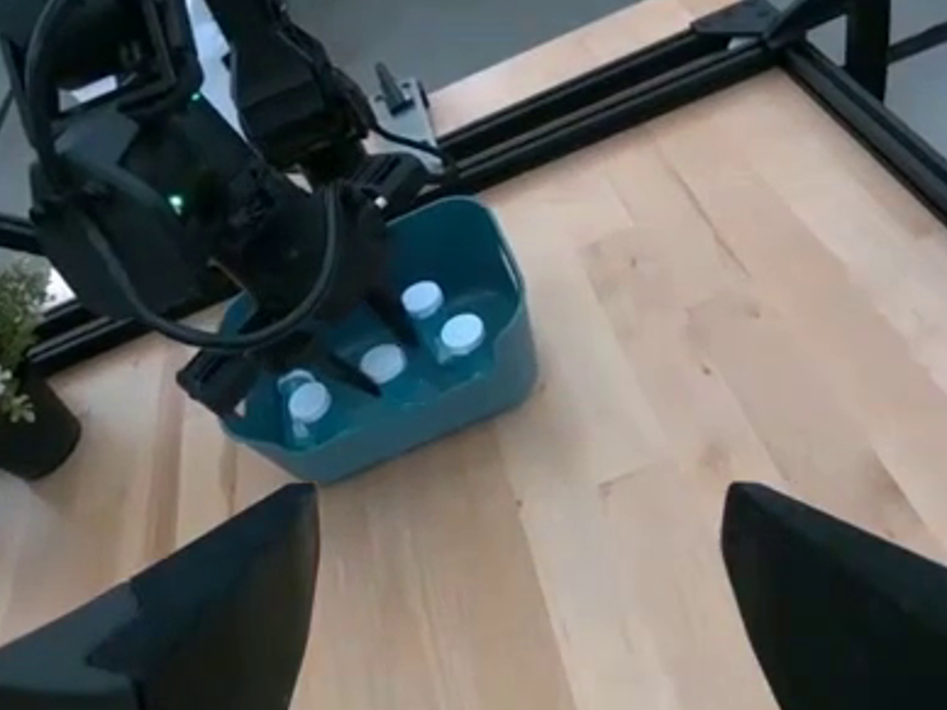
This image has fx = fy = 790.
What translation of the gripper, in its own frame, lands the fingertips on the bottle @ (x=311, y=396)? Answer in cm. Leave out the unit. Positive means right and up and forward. [-9.2, -12.5, 35.3]
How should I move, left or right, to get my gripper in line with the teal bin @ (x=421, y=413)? left
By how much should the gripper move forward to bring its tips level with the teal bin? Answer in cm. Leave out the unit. 34.2
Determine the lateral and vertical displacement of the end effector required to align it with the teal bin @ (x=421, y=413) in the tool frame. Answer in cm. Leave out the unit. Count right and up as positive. [-2.4, -13.2]
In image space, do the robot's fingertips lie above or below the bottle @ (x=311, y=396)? below
